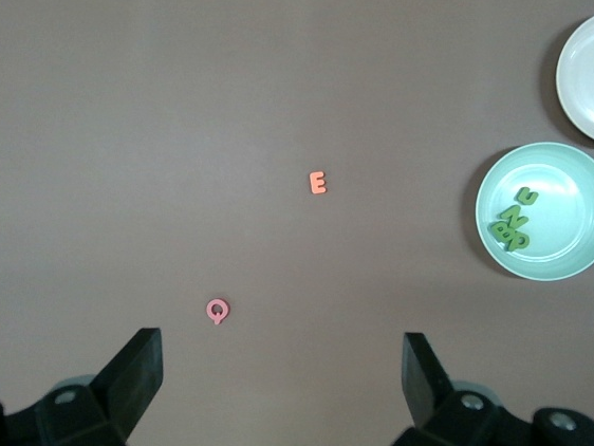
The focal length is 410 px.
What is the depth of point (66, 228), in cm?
64.1
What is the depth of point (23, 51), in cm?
64.2
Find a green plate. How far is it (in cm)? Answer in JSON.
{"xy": [567, 231], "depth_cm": 60.0}
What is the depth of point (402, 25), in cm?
61.4
